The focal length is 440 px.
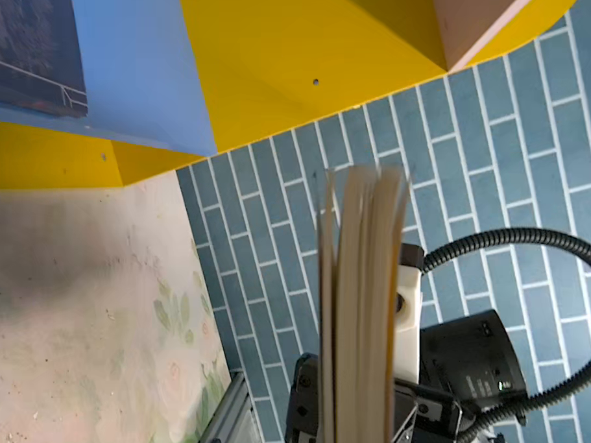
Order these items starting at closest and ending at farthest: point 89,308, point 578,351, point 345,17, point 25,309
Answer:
point 25,309
point 89,308
point 345,17
point 578,351

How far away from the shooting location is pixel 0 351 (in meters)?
0.295

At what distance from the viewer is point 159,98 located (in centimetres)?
37.4

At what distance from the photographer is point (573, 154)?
762mm

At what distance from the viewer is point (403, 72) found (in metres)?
0.494

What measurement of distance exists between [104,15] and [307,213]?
0.546 m

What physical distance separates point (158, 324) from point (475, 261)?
528 mm

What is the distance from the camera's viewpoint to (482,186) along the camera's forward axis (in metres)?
0.779

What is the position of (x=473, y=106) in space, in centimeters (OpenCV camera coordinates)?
(26.1, -16.1, 76.7)

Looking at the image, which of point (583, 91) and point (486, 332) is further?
point (583, 91)

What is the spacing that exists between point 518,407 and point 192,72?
1.370 feet

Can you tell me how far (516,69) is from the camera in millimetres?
757

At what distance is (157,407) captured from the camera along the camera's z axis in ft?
1.665

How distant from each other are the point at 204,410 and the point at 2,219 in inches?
17.08

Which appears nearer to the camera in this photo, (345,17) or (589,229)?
(345,17)

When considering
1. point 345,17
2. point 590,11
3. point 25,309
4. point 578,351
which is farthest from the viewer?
point 578,351

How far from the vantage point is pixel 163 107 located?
37.7cm

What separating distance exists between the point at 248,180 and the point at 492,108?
0.396 metres

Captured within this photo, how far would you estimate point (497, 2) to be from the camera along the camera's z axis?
33.4 cm

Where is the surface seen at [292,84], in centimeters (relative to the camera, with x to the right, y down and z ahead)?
(-1.0, -13.9, 50.6)

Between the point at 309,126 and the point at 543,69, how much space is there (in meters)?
0.341

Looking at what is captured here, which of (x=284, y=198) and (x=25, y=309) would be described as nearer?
(x=25, y=309)

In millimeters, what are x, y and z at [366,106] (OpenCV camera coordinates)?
(106, -173, 784)
